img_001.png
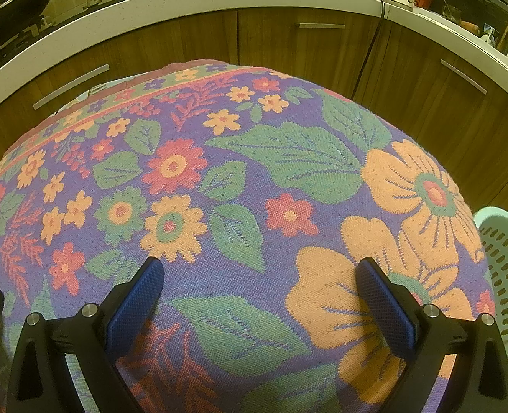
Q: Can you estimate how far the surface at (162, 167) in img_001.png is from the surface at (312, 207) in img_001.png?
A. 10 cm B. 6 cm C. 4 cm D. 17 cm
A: A
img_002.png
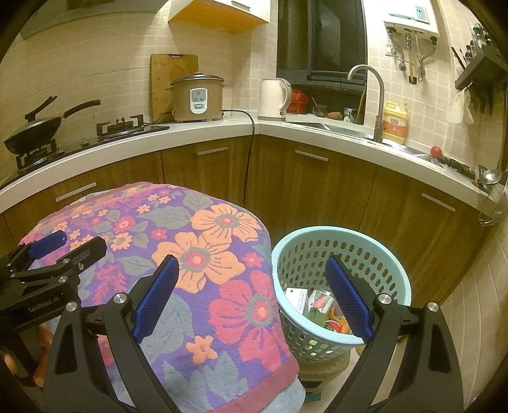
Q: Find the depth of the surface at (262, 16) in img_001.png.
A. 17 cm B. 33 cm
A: B
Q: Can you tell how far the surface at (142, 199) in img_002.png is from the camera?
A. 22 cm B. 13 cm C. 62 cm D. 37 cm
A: D
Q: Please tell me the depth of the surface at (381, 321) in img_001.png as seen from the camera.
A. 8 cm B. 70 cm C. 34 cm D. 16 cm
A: A
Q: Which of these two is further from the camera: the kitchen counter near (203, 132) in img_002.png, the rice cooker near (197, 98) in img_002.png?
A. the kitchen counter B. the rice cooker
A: B
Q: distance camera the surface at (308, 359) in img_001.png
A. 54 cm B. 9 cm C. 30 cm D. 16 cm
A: B
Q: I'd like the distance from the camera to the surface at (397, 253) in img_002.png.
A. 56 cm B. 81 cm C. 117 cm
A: A
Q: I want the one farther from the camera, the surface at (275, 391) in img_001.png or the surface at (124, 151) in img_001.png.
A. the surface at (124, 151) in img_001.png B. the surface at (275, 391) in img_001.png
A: A
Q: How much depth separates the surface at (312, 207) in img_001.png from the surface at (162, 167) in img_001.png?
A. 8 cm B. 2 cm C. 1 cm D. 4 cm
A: B
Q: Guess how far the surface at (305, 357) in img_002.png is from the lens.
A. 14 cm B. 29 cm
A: B
